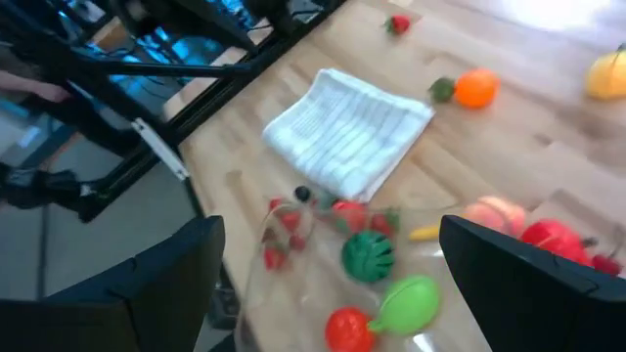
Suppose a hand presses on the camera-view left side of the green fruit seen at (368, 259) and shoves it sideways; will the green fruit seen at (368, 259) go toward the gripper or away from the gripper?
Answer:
away from the gripper
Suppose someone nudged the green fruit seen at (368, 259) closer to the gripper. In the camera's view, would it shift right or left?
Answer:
left
